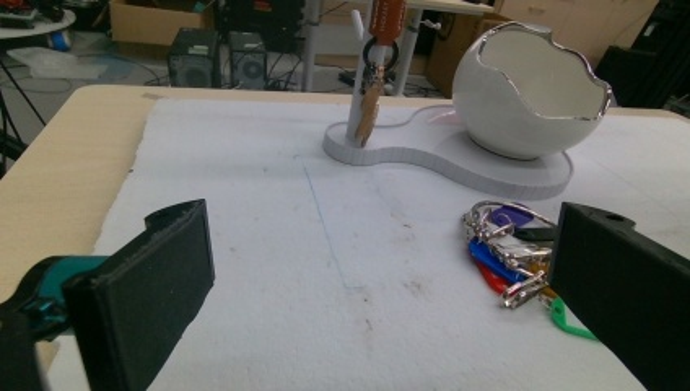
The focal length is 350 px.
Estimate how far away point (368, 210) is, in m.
0.264
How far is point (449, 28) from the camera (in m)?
2.379
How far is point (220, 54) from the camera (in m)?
1.571
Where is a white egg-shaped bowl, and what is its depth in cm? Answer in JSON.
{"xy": [511, 111], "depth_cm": 29.2}
